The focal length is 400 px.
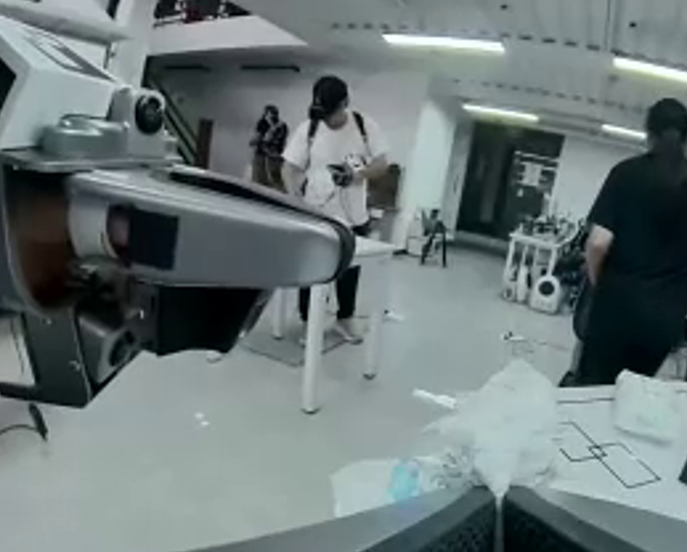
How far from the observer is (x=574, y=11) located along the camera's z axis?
8.843 ft

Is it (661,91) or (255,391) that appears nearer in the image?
(255,391)

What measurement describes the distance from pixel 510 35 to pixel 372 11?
153.4cm

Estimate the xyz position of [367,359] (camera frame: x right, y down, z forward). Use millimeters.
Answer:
(121, 467, 2279)

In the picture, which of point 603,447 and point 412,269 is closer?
point 603,447

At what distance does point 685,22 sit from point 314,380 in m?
3.689

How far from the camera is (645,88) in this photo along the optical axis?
3545 millimetres

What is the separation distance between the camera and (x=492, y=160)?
5186 mm

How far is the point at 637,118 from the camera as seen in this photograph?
4.200m

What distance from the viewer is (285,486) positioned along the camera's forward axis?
57.82 inches

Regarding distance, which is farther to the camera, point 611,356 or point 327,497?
point 327,497

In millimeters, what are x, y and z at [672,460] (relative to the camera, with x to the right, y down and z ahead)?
(465, 289, 426)

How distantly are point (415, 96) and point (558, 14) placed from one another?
2634 mm

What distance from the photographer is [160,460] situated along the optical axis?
1.563m

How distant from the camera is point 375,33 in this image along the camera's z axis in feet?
15.364

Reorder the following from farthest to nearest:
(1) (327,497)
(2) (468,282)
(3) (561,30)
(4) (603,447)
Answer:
(2) (468,282), (3) (561,30), (1) (327,497), (4) (603,447)

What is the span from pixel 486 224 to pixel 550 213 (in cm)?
91.5

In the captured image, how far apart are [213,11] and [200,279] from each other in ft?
23.049

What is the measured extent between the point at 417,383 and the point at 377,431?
541 millimetres

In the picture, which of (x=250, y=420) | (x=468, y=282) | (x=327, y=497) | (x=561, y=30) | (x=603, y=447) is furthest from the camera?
(x=468, y=282)

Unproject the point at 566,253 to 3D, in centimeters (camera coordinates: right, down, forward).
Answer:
(265.5, -28.9, 434.2)

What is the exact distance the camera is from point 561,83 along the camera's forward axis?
14.568 ft

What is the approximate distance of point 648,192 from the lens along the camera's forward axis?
0.992m
